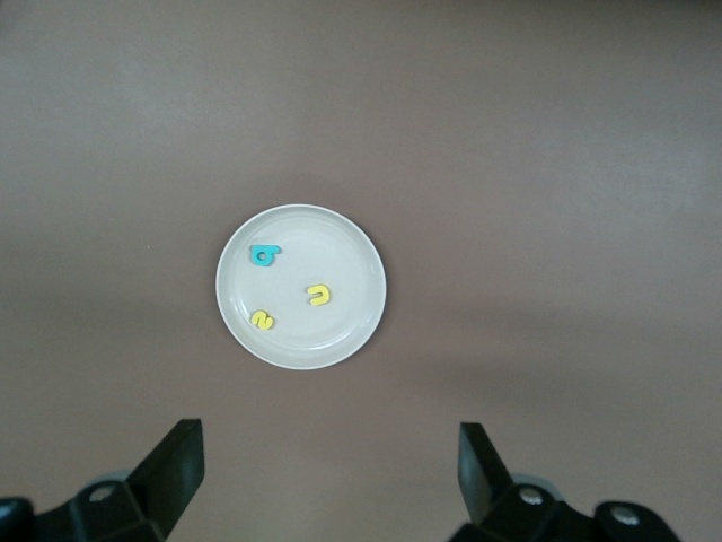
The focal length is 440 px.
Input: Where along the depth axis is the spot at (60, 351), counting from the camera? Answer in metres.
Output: Looks like 0.552m.
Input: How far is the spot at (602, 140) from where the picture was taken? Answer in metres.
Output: Estimated at 0.504m.
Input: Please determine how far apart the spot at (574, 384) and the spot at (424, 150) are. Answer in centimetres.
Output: It's about 35.3cm.
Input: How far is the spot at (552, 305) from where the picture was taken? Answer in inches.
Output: About 21.3in from the camera.
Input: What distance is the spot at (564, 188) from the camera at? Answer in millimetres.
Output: Looks like 514mm.
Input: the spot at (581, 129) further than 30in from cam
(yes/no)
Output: no
